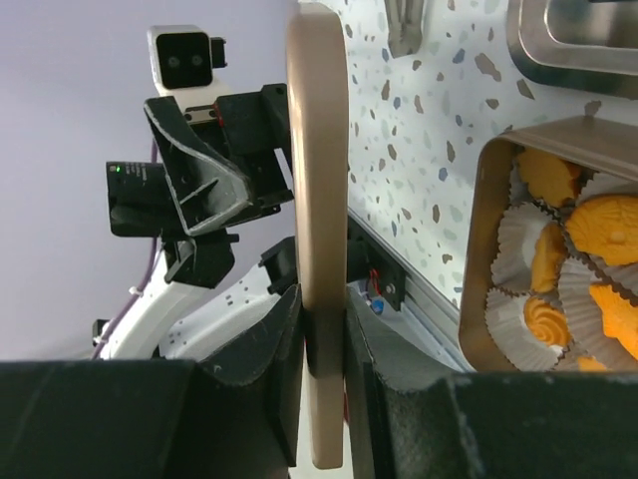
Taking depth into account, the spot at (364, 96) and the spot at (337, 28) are 42.5 centimeters apart.
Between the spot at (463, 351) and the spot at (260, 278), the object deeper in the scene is the spot at (260, 278).
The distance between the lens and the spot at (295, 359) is 8.4 centimeters.
